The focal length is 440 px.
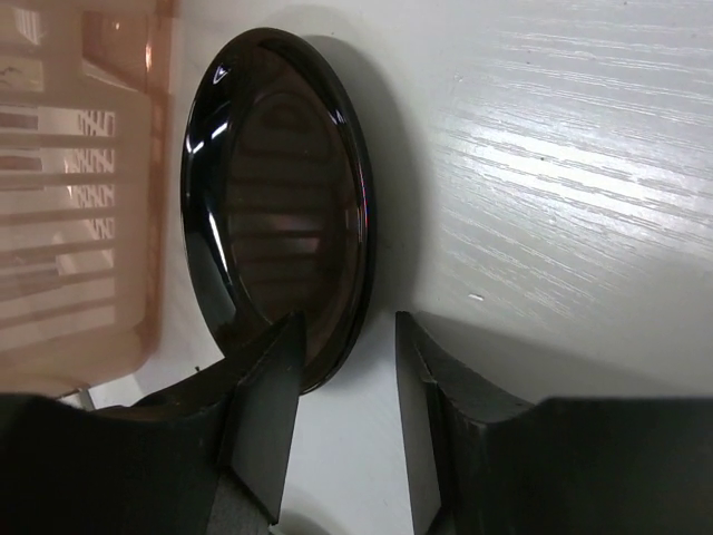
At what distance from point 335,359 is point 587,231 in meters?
0.09

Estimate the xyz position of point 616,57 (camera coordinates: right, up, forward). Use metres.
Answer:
(0.055, 0.045, 0.094)

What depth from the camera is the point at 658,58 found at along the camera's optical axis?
89mm

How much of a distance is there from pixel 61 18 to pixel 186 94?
0.215 feet

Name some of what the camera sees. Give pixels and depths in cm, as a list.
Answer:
- black plate (277, 191): 18.3 cm

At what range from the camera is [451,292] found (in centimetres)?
13.4

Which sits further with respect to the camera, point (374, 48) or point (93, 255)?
point (93, 255)

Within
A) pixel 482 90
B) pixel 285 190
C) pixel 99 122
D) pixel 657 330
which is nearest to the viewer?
pixel 657 330

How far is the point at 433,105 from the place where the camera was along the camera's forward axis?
131mm

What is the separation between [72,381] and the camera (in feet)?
1.02

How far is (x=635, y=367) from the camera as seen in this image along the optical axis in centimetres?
9.8

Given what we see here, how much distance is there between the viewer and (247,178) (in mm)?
200

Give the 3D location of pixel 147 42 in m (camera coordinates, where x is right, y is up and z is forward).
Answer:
(-0.128, 0.130, 0.254)

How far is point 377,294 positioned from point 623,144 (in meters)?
0.09

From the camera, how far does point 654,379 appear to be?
0.10 meters

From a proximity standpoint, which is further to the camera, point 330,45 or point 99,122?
point 99,122

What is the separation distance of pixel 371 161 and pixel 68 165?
198 mm

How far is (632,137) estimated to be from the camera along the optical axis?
9.4cm
